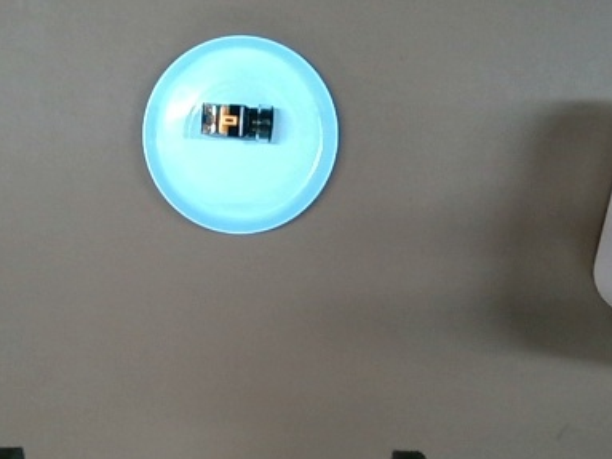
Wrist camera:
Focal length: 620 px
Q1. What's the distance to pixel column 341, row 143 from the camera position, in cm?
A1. Depth: 61.3 cm.

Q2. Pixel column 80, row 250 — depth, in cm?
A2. It's 60.8 cm away.

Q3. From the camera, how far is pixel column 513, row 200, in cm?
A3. It's about 63.2 cm away.

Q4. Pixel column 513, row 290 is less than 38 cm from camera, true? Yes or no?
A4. No

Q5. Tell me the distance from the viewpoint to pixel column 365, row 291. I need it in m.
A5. 0.634 m or so.

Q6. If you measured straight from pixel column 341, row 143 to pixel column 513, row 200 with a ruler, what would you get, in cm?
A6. Looks like 18.0 cm.

